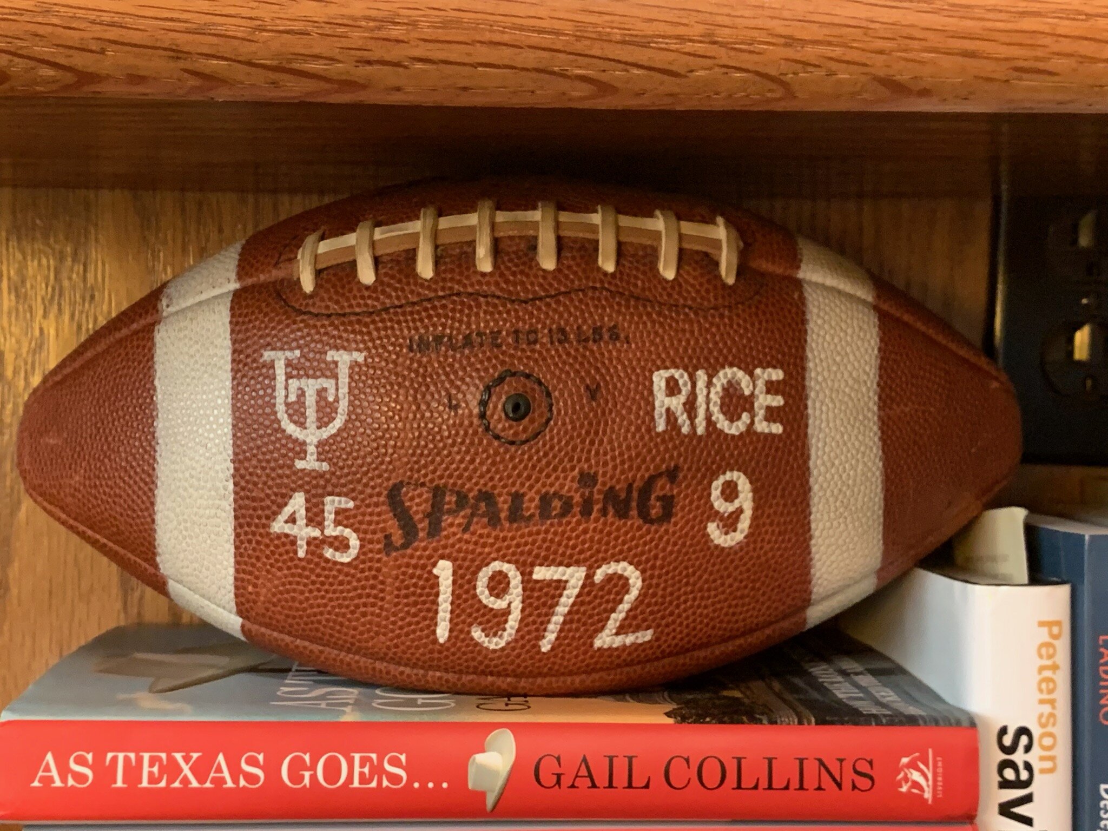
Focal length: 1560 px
What's the distance from my viewpoint to the leather football seen at x=522, y=435?
A. 25.3 centimeters
B. 42.2 centimeters
-> B. 42.2 centimeters
Guess how far pixel x=561, y=513 is from the lens.
A. 23.6 centimeters
B. 42.4 centimeters
-> B. 42.4 centimeters
How distant is the leather football seen at x=522, y=435 from the football lacing seen at x=520, y=226?
A. 13.6 centimeters
B. 3.9 centimeters
C. 5.9 centimeters
D. 9.0 centimeters
-> C. 5.9 centimeters
is the camera less than 20 centimeters away from the football lacing
A. No
B. Yes
-> A. No
camera to pixel x=362, y=660 distance pls
A. 43.7 centimeters
B. 95.0 centimeters
-> A. 43.7 centimeters
Pixel x=1101, y=599 — depth?
A. 43.7 centimeters
B. 288.6 centimeters
C. 153.8 centimeters
D. 82.0 centimeters
-> A. 43.7 centimeters
distance from pixel x=362, y=660 to pixel x=202, y=459?
A. 4.6 centimeters
B. 7.1 centimeters
-> B. 7.1 centimeters
How far from pixel x=561, y=513 is pixel x=1101, y=599?
A. 63.4 centimeters
B. 15.4 centimeters
C. 31.2 centimeters
-> B. 15.4 centimeters
